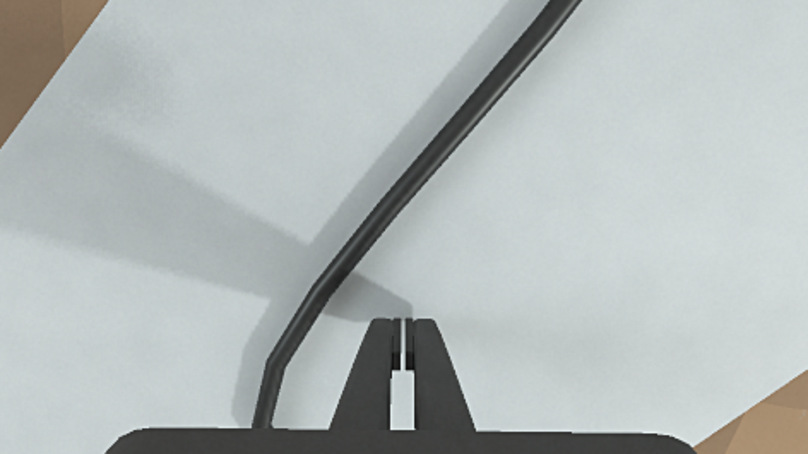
Which way and how far, on each of its three axes, should the hand travel to reach pixel (x=680, y=137)? Round it. Spell it out.
right: three inches, up: two inches, forward: zero inches
Give the two-axis move, ignoring depth, that centers the gripper on pixel (x=629, y=389). Round it. Spell it out.
right: three inches, down: one inch
